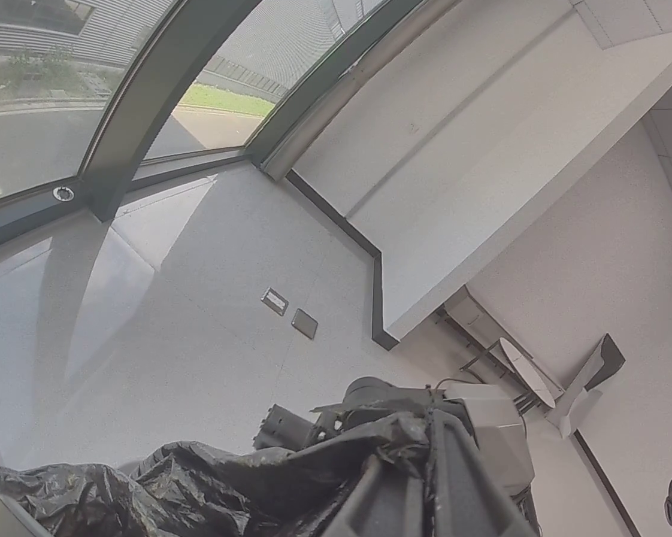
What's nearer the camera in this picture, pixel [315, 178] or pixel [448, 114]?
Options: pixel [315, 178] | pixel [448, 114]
pixel [448, 114]
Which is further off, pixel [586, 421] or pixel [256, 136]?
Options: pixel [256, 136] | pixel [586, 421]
pixel [586, 421]
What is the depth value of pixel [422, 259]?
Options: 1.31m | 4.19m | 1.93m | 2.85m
1.93m
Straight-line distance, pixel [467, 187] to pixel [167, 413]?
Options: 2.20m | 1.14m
2.20m
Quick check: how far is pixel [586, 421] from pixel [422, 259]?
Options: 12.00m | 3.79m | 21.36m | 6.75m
3.79m
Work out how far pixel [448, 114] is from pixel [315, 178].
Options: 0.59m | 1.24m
1.24m
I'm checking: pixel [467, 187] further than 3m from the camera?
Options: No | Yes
No
